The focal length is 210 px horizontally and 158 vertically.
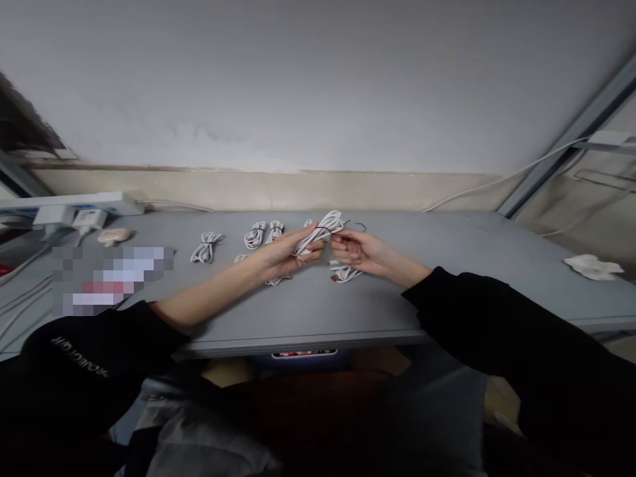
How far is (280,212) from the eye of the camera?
550 millimetres

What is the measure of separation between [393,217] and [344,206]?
0.132 metres

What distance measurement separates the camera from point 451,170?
495 mm

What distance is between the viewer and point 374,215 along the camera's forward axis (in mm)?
540

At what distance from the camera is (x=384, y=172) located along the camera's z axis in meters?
0.497

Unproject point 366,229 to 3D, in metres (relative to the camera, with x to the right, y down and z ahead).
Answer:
(0.113, -0.028, 0.475)

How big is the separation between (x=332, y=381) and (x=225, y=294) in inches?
21.15

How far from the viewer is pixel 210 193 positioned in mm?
498

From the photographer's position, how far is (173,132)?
40.8cm

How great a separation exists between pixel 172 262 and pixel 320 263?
251 millimetres

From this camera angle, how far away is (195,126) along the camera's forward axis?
1.322ft

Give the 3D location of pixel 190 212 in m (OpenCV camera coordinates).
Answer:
(-0.312, -0.084, 0.521)

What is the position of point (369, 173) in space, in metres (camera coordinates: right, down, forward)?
(0.123, -0.204, 0.494)

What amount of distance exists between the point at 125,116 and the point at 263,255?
43.9 cm

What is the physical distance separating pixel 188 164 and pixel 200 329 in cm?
42.9

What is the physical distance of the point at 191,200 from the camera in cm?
50.7

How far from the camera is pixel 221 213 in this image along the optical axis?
0.530m
